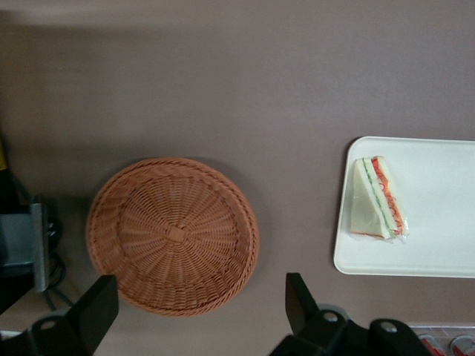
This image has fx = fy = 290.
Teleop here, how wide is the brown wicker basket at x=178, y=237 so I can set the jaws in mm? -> 290 mm.
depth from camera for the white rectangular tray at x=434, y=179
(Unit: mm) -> 525 mm.
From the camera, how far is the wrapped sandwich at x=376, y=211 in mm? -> 456 mm.
